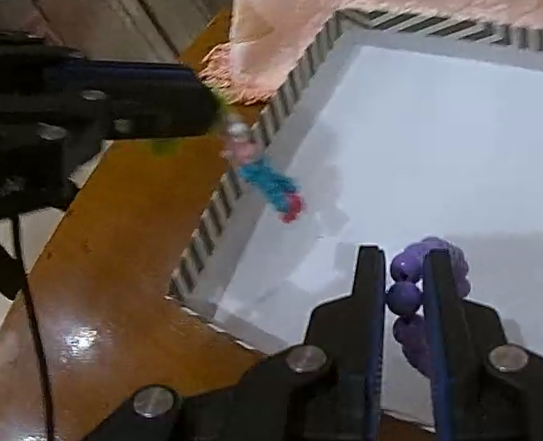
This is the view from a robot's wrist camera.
Seen from the camera, pixel (491, 436) lies at a depth of 66 mm.
The camera sees pixel (417, 312) at a depth of 120 mm.
From the viewpoint of this photo, pixel (257, 26) is 356 mm away.
The 3D distance between pixel (289, 38) and pixel (491, 436) comes to 349 mm.
Subtracting the depth of pixel (289, 38) from that of pixel (131, 26) gives 1031 mm.
